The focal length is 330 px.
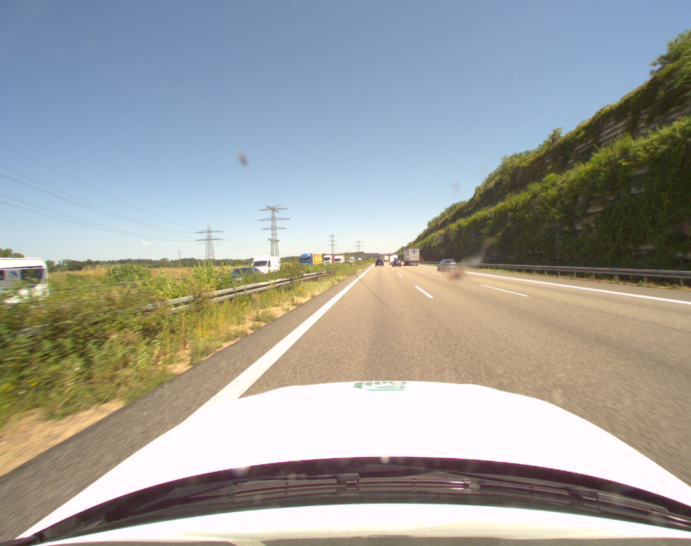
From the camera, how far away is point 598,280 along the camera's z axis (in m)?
18.3

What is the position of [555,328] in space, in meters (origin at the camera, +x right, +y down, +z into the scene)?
(4.46, 1.16, 6.66)

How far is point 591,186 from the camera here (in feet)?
78.4

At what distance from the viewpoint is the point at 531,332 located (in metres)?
6.32

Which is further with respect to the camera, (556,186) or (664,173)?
(556,186)

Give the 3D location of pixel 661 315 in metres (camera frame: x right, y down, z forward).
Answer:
(7.89, 1.05, 7.55)

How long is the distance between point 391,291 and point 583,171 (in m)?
22.4

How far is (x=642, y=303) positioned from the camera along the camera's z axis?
9487 millimetres

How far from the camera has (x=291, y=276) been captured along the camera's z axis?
1651cm

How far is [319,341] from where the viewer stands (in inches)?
251

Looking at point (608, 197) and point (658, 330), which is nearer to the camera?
point (658, 330)

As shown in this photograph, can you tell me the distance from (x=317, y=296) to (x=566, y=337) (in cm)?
996

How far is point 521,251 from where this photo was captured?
35.8 meters

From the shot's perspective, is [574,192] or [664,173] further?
[574,192]

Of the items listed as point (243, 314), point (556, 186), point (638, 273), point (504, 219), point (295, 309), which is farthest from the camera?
point (504, 219)

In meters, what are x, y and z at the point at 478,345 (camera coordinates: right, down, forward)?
(2.36, 1.26, 5.69)

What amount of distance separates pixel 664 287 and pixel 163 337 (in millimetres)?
19186

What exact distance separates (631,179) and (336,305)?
2414 cm

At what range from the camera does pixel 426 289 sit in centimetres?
1600

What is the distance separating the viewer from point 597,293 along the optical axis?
12.4 meters

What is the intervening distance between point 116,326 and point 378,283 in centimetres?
1712

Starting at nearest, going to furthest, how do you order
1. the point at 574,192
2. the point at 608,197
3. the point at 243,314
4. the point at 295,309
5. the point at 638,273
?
the point at 243,314 < the point at 295,309 < the point at 638,273 < the point at 608,197 < the point at 574,192

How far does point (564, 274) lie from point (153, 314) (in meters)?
28.4
